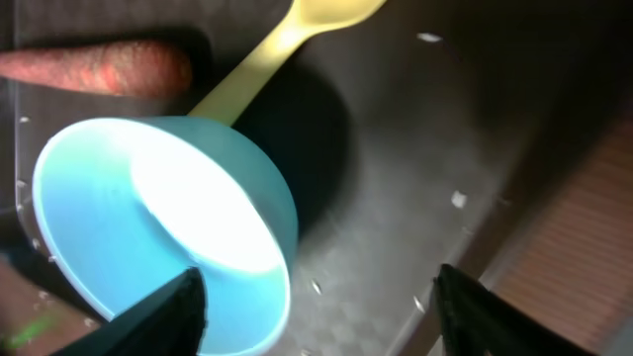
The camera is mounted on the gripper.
### Identify whether the orange carrot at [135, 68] is left or right of the gripper in the image.
left

### right shift needed to reach the light blue cup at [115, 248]? Write 1 for yes and 0 for no.
0

### What planar nudge makes the fingers point straight at the pale yellow spoon (meters)?
0.000 metres to the right, 0.076 metres up

### Gripper vs the orange carrot in the camera picture: move up or move down to point straight at it?
up

### How far forward, along the gripper's axis, is the pale yellow spoon from the tips of the jaws (meters)?
roughly 0.073 metres

